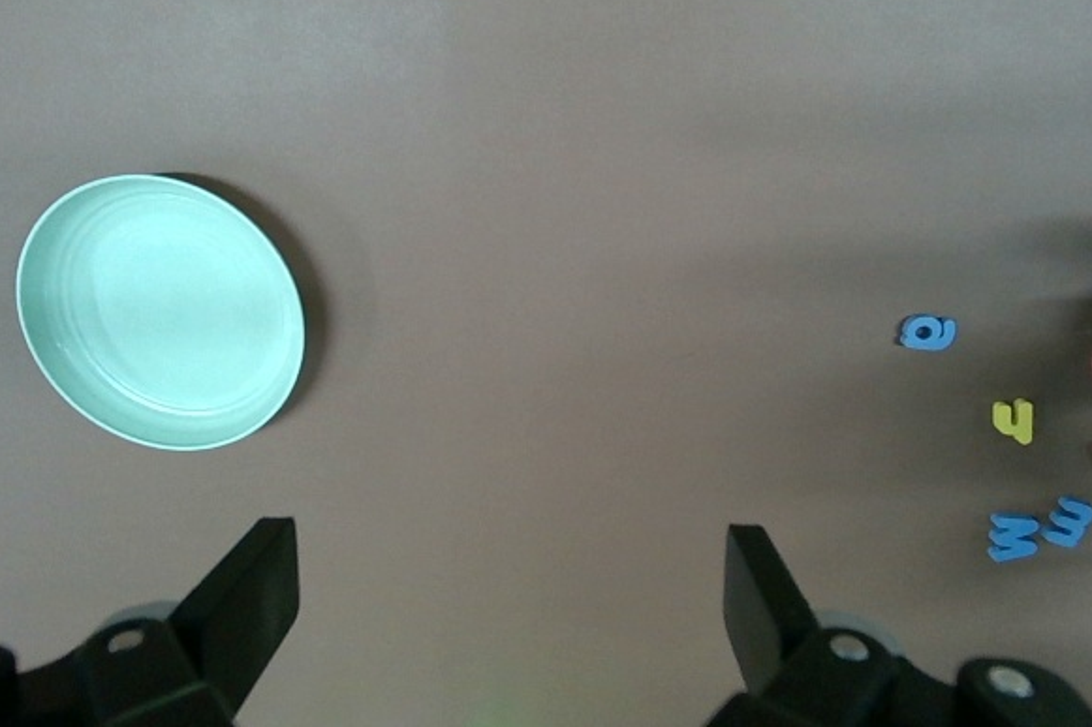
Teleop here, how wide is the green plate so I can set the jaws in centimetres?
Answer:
19.9
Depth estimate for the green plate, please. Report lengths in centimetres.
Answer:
51.4
